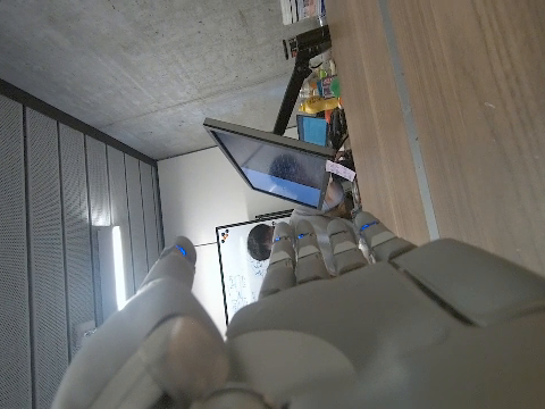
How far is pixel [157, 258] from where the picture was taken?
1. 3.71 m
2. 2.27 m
2.
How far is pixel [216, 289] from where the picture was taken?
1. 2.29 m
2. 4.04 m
1.
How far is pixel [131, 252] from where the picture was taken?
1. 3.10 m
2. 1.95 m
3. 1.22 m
2.
